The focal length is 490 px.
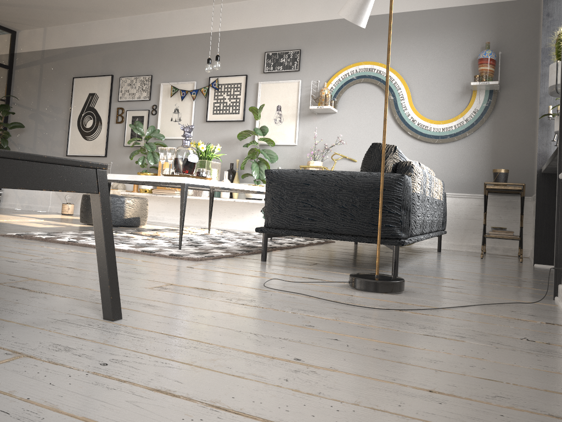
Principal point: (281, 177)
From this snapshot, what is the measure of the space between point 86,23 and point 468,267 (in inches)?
265

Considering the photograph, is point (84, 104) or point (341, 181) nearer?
point (341, 181)

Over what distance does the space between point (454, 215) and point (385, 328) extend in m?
3.89

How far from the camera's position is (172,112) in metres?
6.74

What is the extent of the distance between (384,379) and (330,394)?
6.5 inches

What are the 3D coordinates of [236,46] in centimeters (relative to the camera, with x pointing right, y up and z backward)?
(-59, 173, -641)

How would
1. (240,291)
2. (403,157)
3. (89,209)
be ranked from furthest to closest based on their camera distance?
(89,209) > (403,157) > (240,291)

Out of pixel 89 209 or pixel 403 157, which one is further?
pixel 89 209

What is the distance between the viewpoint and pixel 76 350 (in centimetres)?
113

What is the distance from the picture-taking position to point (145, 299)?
1.72 meters

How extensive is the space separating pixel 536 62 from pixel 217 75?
3.80m

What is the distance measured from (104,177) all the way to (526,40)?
4851 millimetres

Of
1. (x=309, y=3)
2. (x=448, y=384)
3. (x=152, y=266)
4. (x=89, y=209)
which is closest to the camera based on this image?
(x=448, y=384)

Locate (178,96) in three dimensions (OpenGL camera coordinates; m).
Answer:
(-1.42, 1.12, -6.72)

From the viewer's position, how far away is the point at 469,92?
16.9ft

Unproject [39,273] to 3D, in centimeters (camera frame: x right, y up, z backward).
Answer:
(-105, -42, -212)

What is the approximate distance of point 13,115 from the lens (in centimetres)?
815

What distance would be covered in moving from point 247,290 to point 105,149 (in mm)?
5776

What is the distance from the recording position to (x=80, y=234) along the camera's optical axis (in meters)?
3.85

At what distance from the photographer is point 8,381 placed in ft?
3.05

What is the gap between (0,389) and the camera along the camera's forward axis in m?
0.89

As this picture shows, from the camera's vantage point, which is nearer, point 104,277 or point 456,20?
point 104,277

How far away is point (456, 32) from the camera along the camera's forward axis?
5.25m
